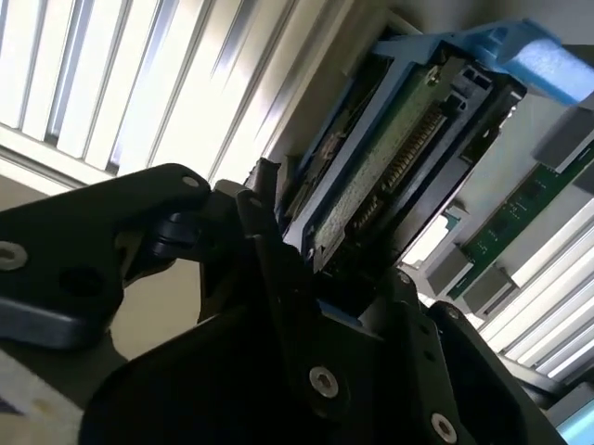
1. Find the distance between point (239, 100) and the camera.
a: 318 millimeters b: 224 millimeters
b
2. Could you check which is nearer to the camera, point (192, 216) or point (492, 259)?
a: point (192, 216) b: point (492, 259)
a
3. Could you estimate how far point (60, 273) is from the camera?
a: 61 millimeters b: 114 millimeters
a
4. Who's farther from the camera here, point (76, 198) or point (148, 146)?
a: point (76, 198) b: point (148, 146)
b
